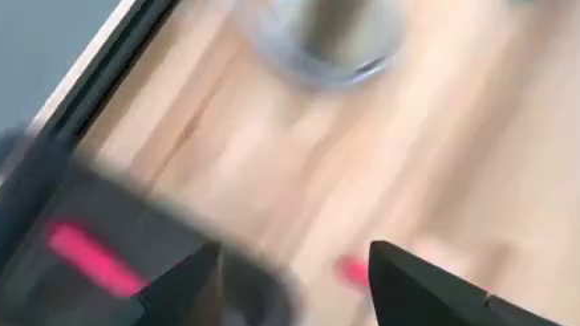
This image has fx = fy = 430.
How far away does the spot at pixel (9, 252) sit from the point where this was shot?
~27.9 cm
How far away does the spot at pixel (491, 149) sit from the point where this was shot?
~33.5 cm
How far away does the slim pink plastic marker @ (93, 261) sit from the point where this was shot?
~28.8 cm
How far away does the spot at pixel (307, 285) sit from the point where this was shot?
~29.9 cm
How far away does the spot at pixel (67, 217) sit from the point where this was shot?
~29.6 cm
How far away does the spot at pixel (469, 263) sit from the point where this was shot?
~31.3 cm
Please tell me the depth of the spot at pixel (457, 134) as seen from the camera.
~33.6 cm
